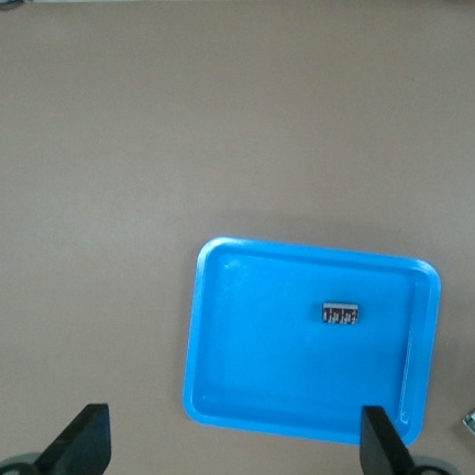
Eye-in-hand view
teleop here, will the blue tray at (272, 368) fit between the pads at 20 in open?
yes
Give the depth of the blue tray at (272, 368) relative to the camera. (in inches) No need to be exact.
24
